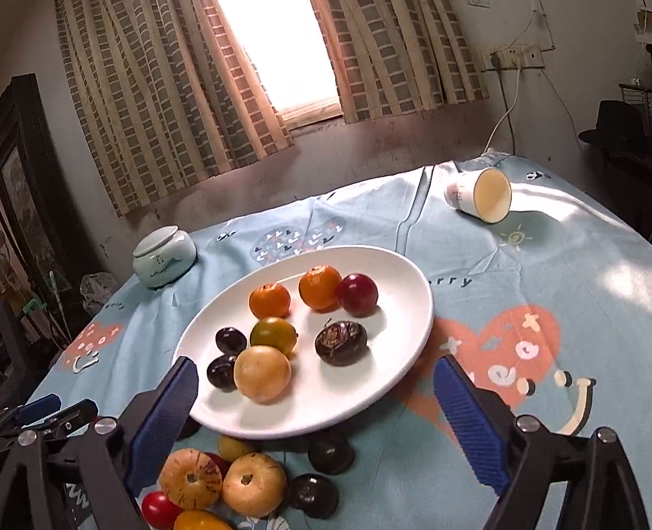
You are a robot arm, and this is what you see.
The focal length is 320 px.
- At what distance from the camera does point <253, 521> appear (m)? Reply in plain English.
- 0.155 meters or so.
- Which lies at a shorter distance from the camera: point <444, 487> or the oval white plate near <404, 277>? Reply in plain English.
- Point <444, 487>, I think.
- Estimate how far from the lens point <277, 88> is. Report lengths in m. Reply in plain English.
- I'd say 0.981 meters.
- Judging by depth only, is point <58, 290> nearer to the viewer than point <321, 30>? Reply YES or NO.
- NO.
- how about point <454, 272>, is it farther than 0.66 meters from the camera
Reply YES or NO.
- NO.
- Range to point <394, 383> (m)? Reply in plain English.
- 0.190 meters from the camera.
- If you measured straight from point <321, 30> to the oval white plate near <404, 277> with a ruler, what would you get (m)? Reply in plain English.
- roughly 0.859 meters
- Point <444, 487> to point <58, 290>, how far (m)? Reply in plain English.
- Around 1.947 meters.
